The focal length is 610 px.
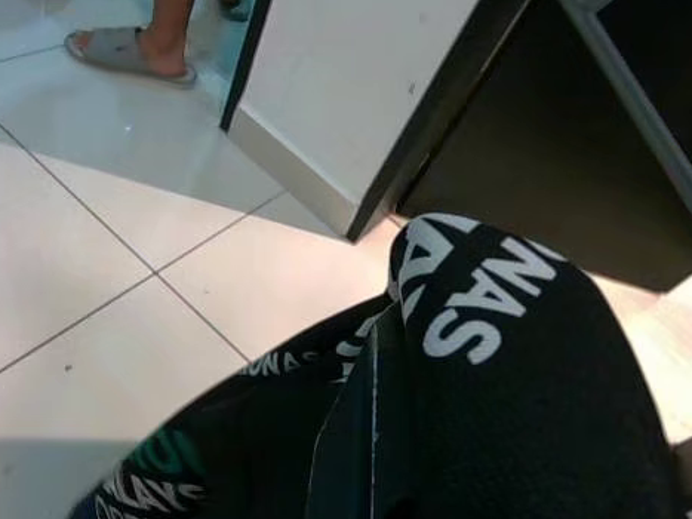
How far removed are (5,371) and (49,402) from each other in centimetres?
7.7

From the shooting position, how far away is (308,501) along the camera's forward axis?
0.08 metres

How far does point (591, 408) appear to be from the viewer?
0.07 metres

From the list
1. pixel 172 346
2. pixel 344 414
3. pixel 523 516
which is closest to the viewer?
pixel 523 516

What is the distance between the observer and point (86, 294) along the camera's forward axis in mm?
987

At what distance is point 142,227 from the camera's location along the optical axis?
109.6cm

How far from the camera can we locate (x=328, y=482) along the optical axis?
0.255 ft

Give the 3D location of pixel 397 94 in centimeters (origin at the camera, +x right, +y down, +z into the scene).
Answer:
(8.8, -28.4, 103.6)

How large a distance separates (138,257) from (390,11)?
1.935ft

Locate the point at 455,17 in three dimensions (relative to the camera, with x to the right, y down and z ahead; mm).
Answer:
(166, -368, 907)

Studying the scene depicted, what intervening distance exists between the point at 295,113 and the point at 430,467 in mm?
1178

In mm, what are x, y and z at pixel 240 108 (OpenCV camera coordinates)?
(-221, -316, 1281)

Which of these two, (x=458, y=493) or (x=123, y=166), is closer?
(x=458, y=493)

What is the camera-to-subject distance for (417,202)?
134.5cm

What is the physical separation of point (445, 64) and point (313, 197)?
0.43 m

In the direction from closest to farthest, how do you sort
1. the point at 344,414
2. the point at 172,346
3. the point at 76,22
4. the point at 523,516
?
the point at 523,516, the point at 344,414, the point at 172,346, the point at 76,22

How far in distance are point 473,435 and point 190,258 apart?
1.06 meters

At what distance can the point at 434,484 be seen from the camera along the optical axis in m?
0.07

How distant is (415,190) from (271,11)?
46.7 centimetres

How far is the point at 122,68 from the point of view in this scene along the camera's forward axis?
4.316 feet

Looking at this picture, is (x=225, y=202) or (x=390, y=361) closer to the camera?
(x=390, y=361)

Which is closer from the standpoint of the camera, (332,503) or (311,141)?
(332,503)

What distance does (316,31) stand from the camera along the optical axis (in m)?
1.08
